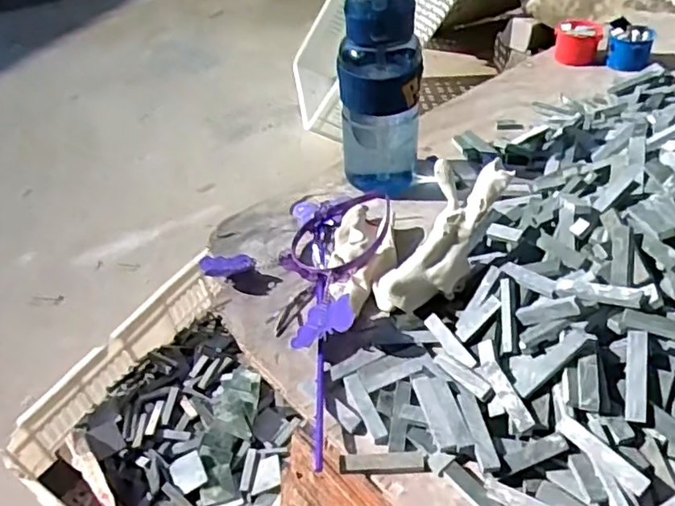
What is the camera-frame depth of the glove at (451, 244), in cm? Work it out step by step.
Edges: (488, 163), (412, 312)
Actual span across the line of sight: about 14.7 cm
Span in the image = sqrt((488 - 412)^2 + (312 - 163)^2) = 167 px
Focal length: about 600 px
Distance from the camera = focal length * actual span / span in the image = 600 * 14.7 / 167 = 52.8 cm
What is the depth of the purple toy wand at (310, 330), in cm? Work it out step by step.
Edges: (201, 260), (321, 472)
Actual span across the line of sight: about 22.8 cm
Span in the image = sqrt((321 - 201)^2 + (472 - 260)^2) = 244 px
Distance from the camera = focal length * actual span / span in the image = 600 * 22.8 / 244 = 56.1 cm
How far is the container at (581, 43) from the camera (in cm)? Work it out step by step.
Edges: (555, 34), (603, 34)
Actual span across the line of sight: about 7.1 cm
Span in the image = 603 - 555 = 48 px
Distance from the camera = focal length * actual span / span in the image = 600 * 7.1 / 48 = 88.8 cm
